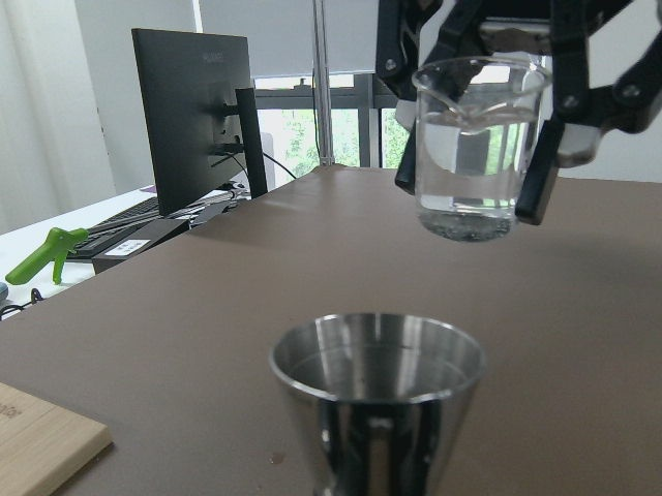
Query: Camera-to-surface at (460, 209) range, in centimetres?
Result: Roughly 19.1 cm.
Query: For the surface at (182, 221) and the surface at (102, 161), whose distance to the camera is larger?
Result: The surface at (102, 161).
Query: whats closer to the camera the surface at (341, 369) or the surface at (611, 472)
Result: The surface at (341, 369).
Query: distance from camera to the surface at (391, 388), in centimetres?
Result: Roughly 25.6 cm.
Query: what is distance of the surface at (140, 216) to the camera
(Unit: centimetres)
Result: Roughly 117.7 cm.
Query: Please give distance of the surface at (611, 472) from the surface at (341, 369). (Unit: centimetres)
Result: Roughly 23.4 cm.
